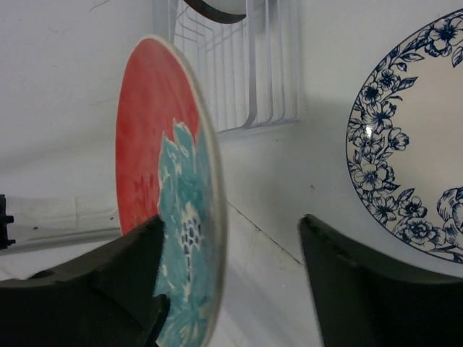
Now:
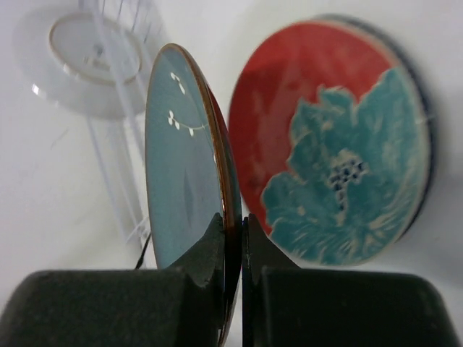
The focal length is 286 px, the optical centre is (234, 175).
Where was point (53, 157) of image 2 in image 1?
[90, 23]
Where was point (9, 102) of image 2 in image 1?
out of view
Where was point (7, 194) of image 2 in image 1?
[31, 44]
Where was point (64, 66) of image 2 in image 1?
out of view
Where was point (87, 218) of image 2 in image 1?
[108, 103]
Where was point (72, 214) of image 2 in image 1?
[94, 93]
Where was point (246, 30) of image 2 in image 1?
out of view
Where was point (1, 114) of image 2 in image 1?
out of view
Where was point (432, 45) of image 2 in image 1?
out of view
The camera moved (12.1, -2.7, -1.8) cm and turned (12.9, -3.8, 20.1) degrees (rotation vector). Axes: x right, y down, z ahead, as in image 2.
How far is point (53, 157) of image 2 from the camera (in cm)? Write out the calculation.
Same point in image 1: (90, 23)
Lens distortion: small
Without the rotation = (90, 23) rotated by (-12.9, 3.8, -20.1) degrees = (93, 148)
Parallax in x = 93 - 53 = 40 px
Pixels from centre = 93 - 234 = -141 px
Depth = (focal length * move right - pixels from centre * move ahead) / parallax = (286 * 12.1 - (-141) * (-1.8)) / 40 = (3460.6 - 253.8) / 40 = 3206.8 / 40 = 80.2 cm
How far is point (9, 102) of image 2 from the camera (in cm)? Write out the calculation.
Same point in image 1: out of view, so can't triangulate
Estimated depth: about 75.3 cm
